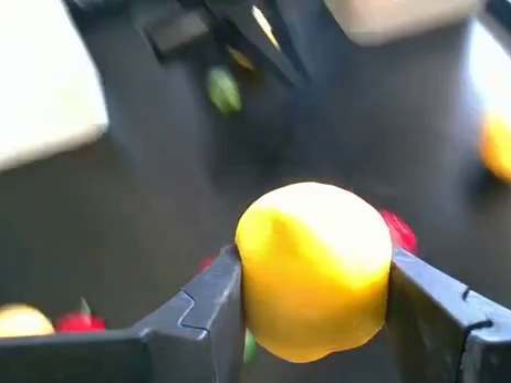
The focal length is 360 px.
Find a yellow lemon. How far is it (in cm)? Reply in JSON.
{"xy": [313, 285], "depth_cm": 8.6}
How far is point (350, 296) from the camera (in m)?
0.086
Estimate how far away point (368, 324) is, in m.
0.092
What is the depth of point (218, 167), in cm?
34.4
